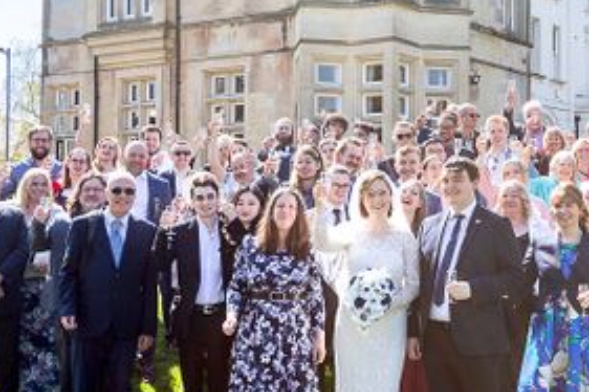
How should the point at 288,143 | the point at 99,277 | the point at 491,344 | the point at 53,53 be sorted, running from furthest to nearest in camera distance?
the point at 53,53, the point at 288,143, the point at 99,277, the point at 491,344

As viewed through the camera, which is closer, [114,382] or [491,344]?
[491,344]

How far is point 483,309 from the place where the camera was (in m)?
6.40

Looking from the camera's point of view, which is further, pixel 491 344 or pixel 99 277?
pixel 99 277

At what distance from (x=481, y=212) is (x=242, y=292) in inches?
69.2

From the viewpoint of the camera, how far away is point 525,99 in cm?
2795

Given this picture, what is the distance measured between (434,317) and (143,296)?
2.47m

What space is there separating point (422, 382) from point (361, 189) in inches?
81.7

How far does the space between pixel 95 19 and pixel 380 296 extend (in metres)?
22.1

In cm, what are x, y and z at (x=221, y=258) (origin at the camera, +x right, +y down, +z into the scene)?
(-56, 49, 771)

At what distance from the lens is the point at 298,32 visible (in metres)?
22.0

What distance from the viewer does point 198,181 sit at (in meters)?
7.83

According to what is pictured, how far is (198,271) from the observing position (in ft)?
25.2

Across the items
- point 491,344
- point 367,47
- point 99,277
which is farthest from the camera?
point 367,47

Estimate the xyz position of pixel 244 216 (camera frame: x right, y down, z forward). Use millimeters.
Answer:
(-371, 152, 7393)

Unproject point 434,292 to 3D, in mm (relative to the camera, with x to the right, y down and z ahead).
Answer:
(968, 663, 6585)

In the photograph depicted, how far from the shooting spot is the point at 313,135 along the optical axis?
12.3 m

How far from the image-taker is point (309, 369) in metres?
6.79

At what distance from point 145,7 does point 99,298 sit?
19.5 metres

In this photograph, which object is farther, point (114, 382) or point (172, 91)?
point (172, 91)

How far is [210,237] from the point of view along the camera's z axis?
7775 millimetres

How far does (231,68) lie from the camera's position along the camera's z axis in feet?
79.3

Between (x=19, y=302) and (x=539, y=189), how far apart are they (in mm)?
4822
